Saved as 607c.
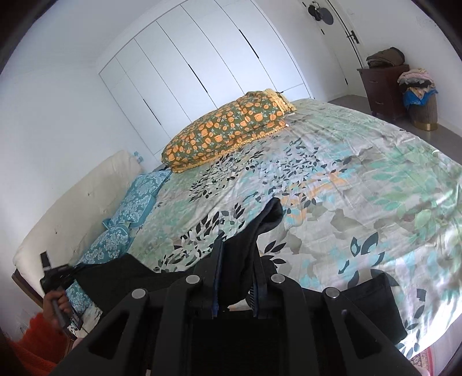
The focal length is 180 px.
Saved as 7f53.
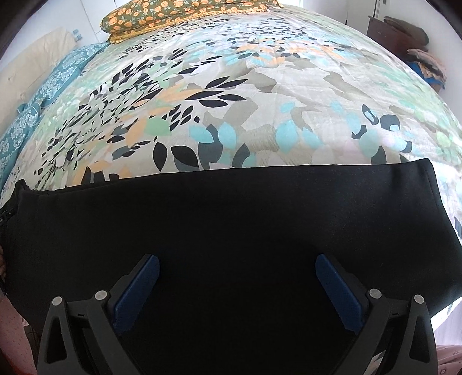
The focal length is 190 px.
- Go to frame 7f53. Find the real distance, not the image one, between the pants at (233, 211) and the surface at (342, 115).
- About 16 centimeters.
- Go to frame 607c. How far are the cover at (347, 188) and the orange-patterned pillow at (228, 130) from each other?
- About 81 centimeters.
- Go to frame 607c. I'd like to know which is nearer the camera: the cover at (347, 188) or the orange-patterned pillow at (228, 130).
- The cover.
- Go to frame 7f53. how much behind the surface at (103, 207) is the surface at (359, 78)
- About 7 centimeters.
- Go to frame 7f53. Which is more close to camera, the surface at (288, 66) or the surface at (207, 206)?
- The surface at (207, 206).
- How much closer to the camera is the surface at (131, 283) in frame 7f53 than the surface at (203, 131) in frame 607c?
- 100 centimeters.
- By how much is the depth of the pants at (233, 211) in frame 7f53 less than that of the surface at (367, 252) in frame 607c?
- 13 centimeters.
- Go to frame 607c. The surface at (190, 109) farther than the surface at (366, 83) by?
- About 93 centimeters.
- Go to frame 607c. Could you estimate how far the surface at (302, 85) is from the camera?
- About 181 centimeters.
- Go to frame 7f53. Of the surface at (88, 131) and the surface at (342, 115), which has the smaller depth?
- The surface at (342, 115).
